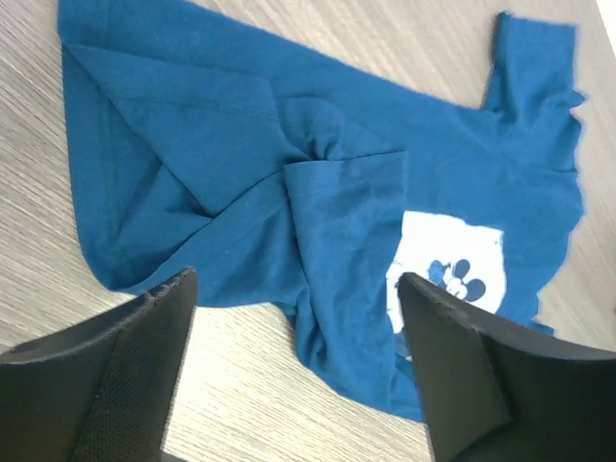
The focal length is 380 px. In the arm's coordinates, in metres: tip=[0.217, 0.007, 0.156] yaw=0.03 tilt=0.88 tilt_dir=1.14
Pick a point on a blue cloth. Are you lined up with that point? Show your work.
Blue cloth: pixel (238, 156)
Spot straight below the gripper: (210, 240)
Offset right in the picture ≈ 0.023 m
Offset up in the picture ≈ 0.059 m
Picture right, in the arm's axes = (cos(yaw), sin(yaw)) = (cos(0.03), sin(0.03)) = (1.000, 0.030)
Picture up, in the arm's axes = (-sin(yaw), cos(yaw)) = (-0.030, 1.000)
Move = offset right × picture right + offset up × picture up = 0.023 × (1.000, 0.030) + 0.059 × (-0.030, 1.000) = (0.021, 0.060) m
New position = tip + move = (0.217, 0.007) + (0.021, 0.060) = (0.238, 0.067) m
Length of the move = √(0.021² + 0.060²) = 0.064 m
Lined up (within 0.02 m)? 0.064 ≥ 0.02, so no
